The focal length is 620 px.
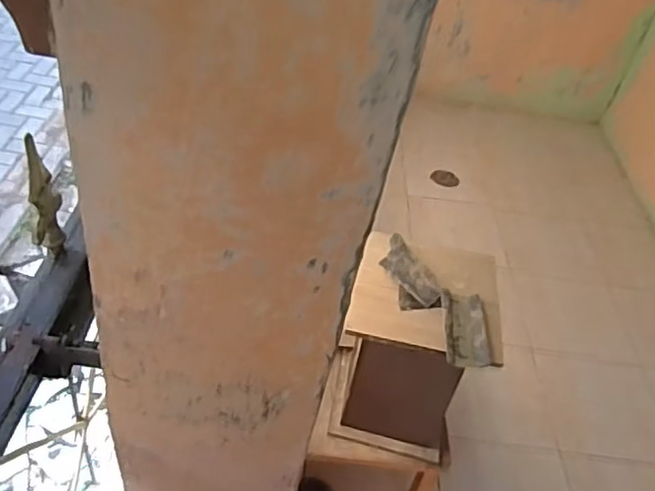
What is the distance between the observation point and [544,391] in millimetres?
2167

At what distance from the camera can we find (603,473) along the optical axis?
1.94 m

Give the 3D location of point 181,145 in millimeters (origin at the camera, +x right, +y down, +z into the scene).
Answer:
(-83, -56, 338)

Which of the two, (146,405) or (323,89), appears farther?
(146,405)

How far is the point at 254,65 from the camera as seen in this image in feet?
1.01

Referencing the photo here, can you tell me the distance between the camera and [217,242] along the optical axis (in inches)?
15.45

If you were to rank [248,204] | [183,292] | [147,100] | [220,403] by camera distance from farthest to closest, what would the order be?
1. [220,403]
2. [183,292]
3. [248,204]
4. [147,100]

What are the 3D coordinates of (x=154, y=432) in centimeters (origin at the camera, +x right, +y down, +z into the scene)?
(-15.7, 16.9, 55.1)

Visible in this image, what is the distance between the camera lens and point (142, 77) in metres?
0.31

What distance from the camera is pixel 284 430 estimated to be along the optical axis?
55.1 centimetres

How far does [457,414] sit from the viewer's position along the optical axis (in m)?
2.09

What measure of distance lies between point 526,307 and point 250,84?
88.81 inches

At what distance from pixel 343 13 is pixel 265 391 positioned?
1.060 ft

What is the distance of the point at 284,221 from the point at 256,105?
0.274ft

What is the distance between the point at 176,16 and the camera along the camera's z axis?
0.941ft

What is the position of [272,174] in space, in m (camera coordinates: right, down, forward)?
(-0.033, -0.042, 0.355)

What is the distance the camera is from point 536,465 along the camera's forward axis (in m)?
1.89

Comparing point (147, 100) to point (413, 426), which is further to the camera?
point (413, 426)

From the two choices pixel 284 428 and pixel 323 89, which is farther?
pixel 284 428

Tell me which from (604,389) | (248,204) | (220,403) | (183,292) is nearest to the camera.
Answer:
(248,204)

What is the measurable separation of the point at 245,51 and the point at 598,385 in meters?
2.23

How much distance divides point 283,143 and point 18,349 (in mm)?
348

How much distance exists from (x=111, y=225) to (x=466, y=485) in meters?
1.67
